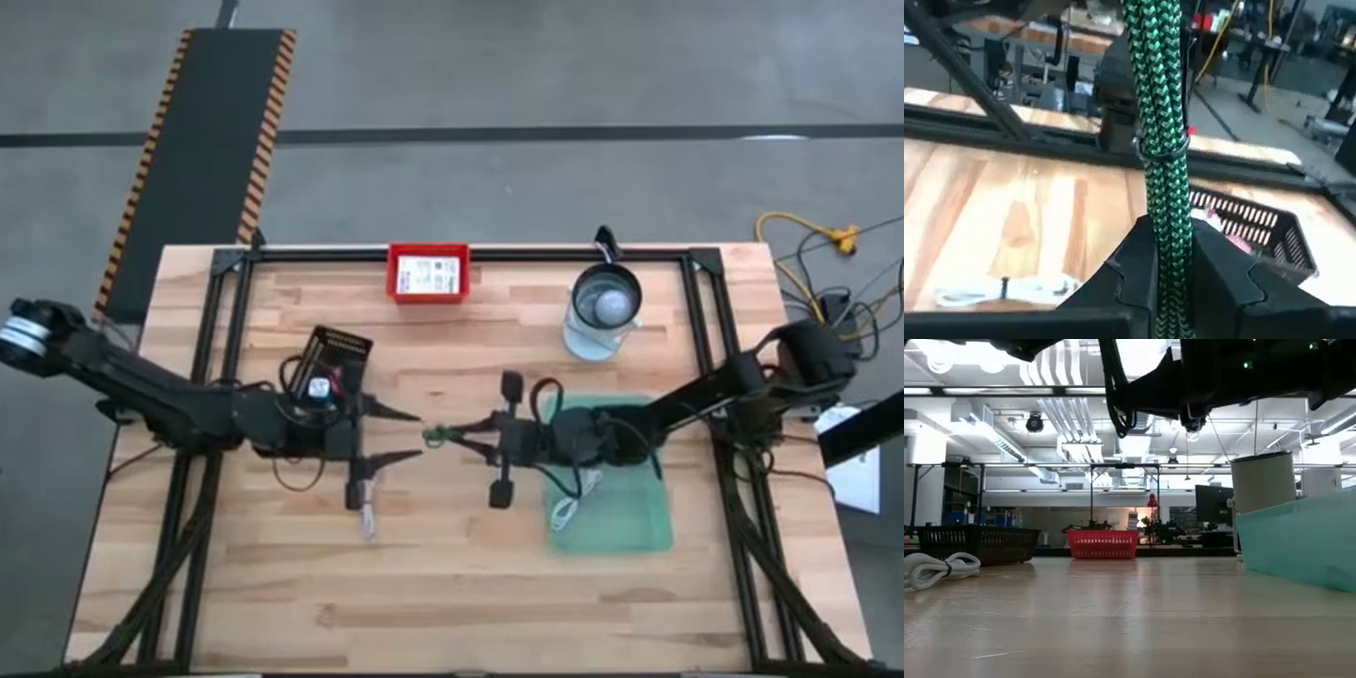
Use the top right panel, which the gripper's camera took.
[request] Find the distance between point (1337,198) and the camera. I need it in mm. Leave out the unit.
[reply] 576
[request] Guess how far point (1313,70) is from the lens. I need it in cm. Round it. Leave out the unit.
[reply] 440
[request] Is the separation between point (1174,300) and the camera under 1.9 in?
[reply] No
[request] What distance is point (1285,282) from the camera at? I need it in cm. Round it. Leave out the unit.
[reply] 7
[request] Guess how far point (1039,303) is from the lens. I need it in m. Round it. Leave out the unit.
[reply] 0.29
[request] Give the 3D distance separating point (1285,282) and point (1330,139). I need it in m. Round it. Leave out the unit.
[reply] 4.13
